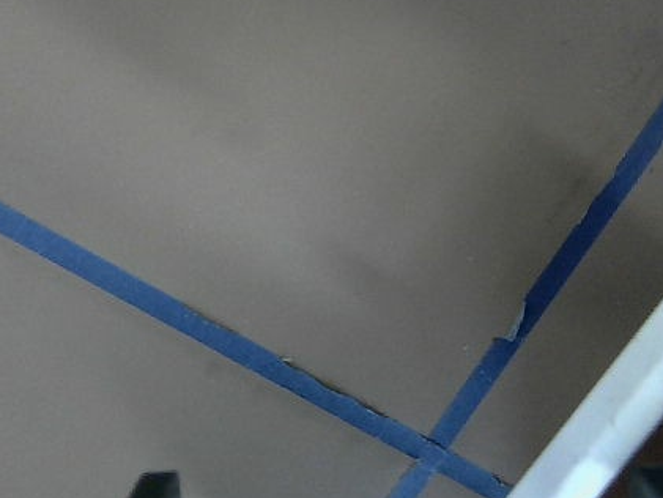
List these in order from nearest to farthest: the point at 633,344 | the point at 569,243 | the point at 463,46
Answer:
the point at 633,344 < the point at 463,46 < the point at 569,243

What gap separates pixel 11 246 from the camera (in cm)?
25.8

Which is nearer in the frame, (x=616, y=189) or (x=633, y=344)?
(x=633, y=344)

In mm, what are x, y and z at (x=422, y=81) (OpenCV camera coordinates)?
(32, -59, 251)

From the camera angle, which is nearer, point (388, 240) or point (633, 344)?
point (633, 344)

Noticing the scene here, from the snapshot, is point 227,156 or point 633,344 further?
point 227,156

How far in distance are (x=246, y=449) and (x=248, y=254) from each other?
0.078m

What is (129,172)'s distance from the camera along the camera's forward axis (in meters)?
0.253

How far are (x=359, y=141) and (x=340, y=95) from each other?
1.7 cm

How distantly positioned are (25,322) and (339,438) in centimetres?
12.4

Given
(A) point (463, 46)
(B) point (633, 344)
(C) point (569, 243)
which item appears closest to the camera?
(B) point (633, 344)

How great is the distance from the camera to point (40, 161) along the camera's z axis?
250 mm

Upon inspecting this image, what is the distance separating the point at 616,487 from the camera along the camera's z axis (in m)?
0.167

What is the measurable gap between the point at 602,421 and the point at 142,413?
0.182 meters

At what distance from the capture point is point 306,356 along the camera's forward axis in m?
0.276

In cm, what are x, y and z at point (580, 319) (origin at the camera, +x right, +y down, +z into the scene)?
(9.5, 2.7, 27.9)

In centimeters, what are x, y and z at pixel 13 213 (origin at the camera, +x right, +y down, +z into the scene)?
(-11.0, -1.2, 25.5)

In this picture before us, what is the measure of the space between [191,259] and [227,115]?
0.175 ft

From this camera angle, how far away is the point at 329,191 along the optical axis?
0.851ft

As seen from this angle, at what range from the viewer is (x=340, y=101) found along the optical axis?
25.1cm

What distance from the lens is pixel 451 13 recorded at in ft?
0.804

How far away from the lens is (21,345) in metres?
0.268
